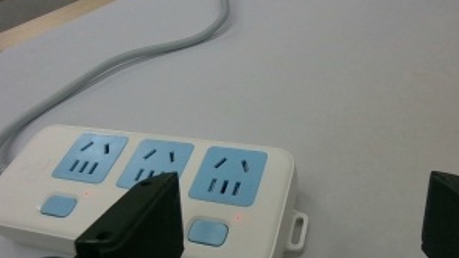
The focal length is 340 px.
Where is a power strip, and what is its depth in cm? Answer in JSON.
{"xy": [78, 165], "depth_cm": 19.0}
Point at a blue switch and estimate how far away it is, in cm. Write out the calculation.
Location: (209, 232)
Edge pixels: (190, 228), (226, 237)
Span in the image = √((226 - 190)² + (237 - 228)²) = 37 px
True span ≈ 1.8 cm
Distance from the camera = focal length · true span / span in the image = 340 · 1.8 / 37 = 16.5 cm
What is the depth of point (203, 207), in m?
0.164
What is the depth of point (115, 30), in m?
0.343
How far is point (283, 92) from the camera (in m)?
0.258
